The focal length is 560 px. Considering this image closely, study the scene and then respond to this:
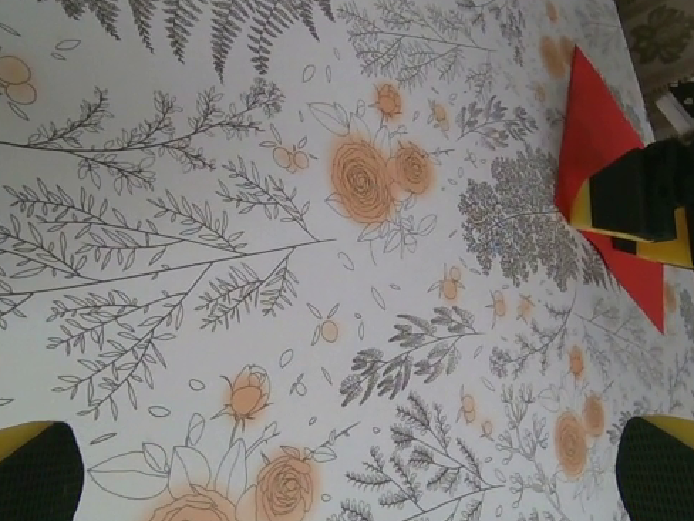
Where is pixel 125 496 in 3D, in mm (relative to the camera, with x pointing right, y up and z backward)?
(-68, -72, -170)

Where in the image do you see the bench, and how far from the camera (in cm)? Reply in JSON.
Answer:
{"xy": [132, 326], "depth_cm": 18.2}

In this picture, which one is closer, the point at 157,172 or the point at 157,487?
the point at 157,487

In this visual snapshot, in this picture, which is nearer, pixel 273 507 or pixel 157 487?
pixel 157 487

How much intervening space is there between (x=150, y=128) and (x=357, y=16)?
0.489 ft

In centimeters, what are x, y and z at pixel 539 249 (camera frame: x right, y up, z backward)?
(13.1, 0.7, -37.8)

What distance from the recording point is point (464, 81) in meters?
0.357

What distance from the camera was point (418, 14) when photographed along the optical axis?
1.101 feet

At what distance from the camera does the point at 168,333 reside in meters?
0.189

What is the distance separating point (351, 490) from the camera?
0.754ft

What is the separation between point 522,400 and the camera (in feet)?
1.073

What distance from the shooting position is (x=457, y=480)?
27.5 centimetres

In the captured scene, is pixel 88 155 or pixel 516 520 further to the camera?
pixel 516 520

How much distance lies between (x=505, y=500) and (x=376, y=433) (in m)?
0.102

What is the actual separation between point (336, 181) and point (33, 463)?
0.636ft

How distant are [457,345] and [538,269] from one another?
0.109 m

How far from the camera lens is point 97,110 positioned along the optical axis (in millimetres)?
187

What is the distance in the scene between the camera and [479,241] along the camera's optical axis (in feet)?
1.086
